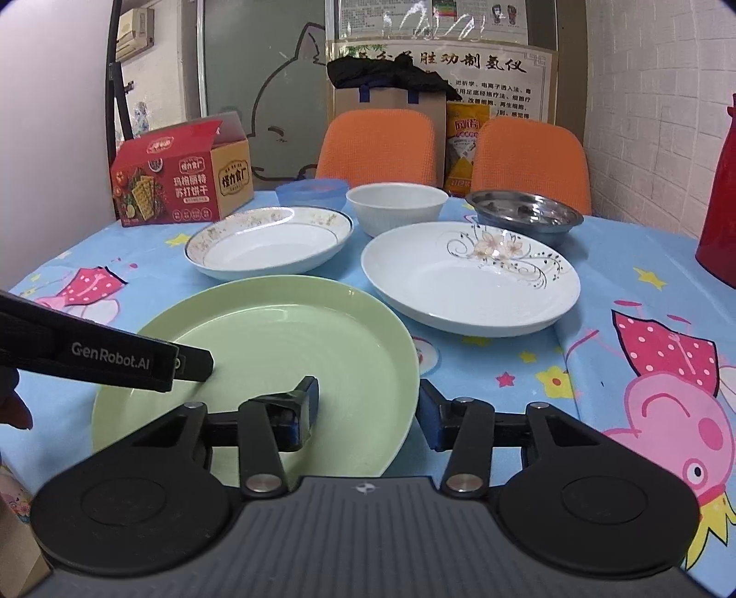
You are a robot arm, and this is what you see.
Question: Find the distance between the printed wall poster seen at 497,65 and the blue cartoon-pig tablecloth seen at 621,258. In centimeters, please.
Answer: Approximately 115.3 cm

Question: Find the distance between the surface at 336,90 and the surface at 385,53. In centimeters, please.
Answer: Approximately 29.9 cm

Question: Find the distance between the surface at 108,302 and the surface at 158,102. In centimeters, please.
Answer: Approximately 192.9 cm

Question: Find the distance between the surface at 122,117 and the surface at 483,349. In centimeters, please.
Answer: Approximately 84.4 cm

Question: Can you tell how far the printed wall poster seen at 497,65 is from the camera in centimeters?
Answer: Approximately 106.0 cm

